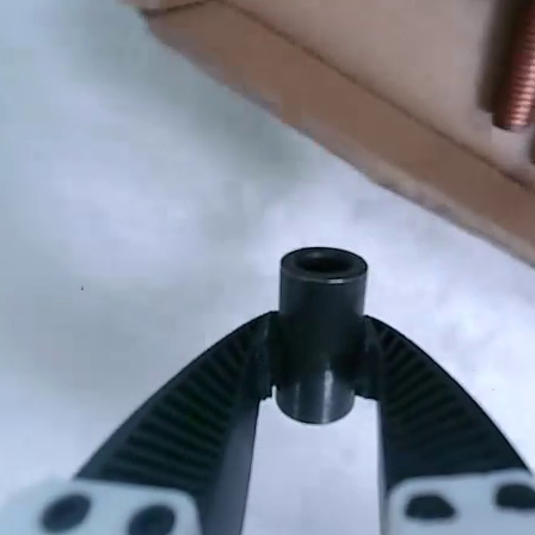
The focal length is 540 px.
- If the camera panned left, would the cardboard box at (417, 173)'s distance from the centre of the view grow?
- Yes.
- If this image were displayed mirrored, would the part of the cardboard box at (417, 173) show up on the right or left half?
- Left.
